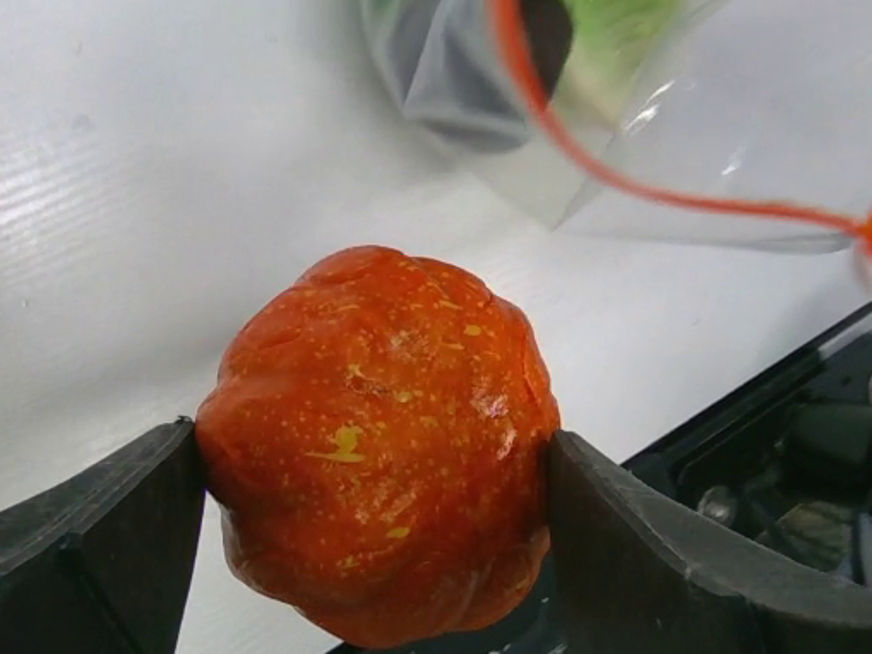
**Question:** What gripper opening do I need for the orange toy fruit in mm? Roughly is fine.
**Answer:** Around 66 mm, I'd say.

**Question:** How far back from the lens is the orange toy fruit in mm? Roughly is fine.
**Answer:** Roughly 126 mm from the viewpoint.

